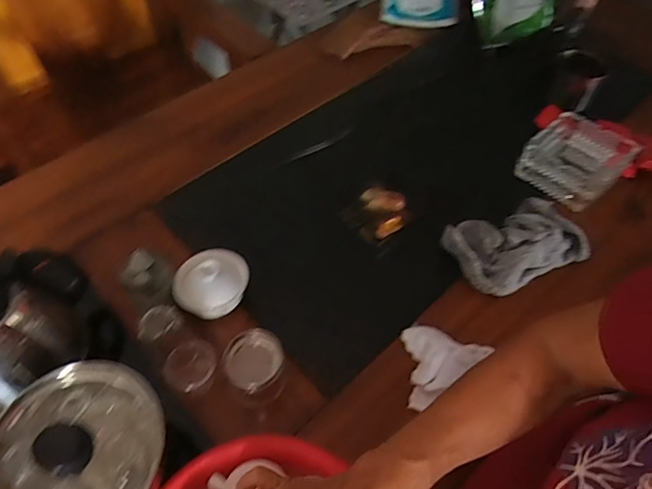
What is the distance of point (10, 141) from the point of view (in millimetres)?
1236

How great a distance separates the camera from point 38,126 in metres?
1.260

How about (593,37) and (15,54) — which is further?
(15,54)

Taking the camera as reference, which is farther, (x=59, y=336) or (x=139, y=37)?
(x=139, y=37)

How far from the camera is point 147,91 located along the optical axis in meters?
1.413

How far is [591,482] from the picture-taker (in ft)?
0.860

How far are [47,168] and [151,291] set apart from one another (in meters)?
0.331

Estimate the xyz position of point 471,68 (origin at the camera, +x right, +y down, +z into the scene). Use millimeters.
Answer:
(282, -342, 901)

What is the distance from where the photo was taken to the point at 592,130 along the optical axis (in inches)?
28.07

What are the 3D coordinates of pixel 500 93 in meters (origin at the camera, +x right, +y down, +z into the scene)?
(0.349, -0.302, 0.932)

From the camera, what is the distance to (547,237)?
62.3 cm

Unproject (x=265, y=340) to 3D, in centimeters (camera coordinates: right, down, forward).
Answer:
(-6.7, 10.5, 51.8)

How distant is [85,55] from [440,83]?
1.037 meters

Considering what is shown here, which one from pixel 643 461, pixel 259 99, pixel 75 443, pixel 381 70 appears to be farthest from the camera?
pixel 381 70

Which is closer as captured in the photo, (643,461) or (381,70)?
(643,461)

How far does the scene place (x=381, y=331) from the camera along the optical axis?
65.7 centimetres

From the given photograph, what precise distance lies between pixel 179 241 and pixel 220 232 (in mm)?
57

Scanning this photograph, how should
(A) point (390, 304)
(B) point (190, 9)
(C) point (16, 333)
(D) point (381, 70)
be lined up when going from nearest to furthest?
(C) point (16, 333)
(A) point (390, 304)
(D) point (381, 70)
(B) point (190, 9)

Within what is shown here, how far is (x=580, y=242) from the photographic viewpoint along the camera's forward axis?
0.636 m

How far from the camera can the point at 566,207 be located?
2.278ft

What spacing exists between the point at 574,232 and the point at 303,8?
1.075m

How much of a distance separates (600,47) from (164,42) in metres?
1.164

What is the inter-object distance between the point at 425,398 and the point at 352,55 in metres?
0.672
